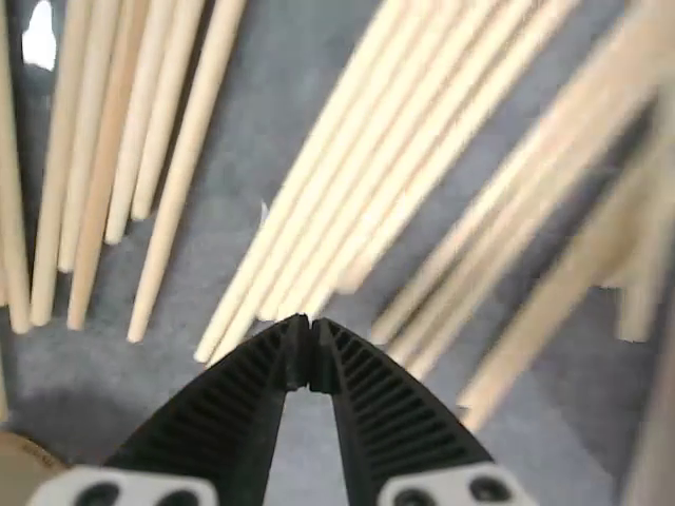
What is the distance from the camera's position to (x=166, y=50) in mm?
119

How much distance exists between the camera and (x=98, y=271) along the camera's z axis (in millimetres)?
147

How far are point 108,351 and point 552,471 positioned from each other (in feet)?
0.56

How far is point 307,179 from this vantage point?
0.444 ft

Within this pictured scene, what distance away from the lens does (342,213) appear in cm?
14.0

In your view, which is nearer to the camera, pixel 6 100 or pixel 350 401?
pixel 350 401

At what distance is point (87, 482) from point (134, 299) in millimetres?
89

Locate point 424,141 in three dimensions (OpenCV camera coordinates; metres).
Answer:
(0.021, -0.031, 0.132)

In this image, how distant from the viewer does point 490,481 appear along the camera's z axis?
0.08 metres

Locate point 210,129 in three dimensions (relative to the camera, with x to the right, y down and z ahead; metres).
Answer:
(-0.038, -0.034, 0.131)

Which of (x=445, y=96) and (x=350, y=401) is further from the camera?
(x=445, y=96)

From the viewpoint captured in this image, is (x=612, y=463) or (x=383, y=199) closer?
(x=383, y=199)

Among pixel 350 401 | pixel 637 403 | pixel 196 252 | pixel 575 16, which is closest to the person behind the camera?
pixel 350 401

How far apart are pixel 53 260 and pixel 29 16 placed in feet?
0.22

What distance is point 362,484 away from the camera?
0.265ft

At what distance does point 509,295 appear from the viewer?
155 millimetres

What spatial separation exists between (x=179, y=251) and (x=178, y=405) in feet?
0.20

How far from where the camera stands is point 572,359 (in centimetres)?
16.6

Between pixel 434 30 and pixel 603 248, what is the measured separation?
0.276 ft

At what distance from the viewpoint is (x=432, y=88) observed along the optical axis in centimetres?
12.6

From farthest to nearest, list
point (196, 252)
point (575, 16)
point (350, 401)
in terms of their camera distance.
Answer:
1. point (196, 252)
2. point (575, 16)
3. point (350, 401)

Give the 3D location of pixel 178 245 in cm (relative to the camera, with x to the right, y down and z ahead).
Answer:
(-5.1, -0.3, 14.5)

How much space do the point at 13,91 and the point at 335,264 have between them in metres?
0.10
